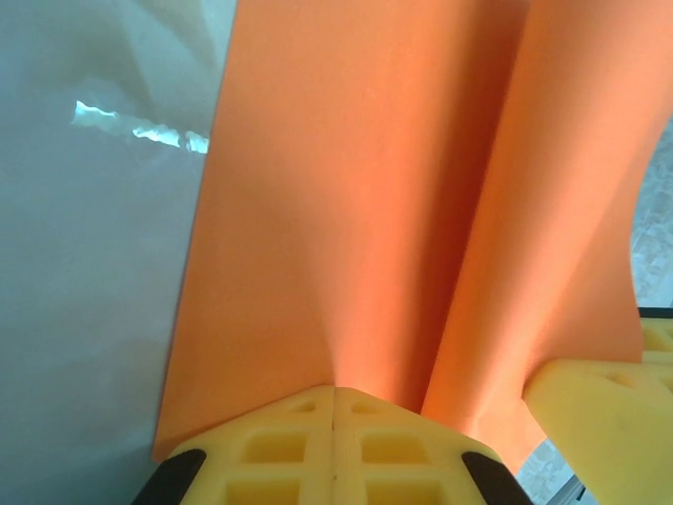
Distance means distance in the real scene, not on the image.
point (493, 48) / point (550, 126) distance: 2.1 centimeters
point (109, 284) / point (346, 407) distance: 4.9 centimeters
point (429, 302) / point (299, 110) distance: 5.9 centimeters
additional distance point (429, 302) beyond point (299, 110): 4.0 centimeters
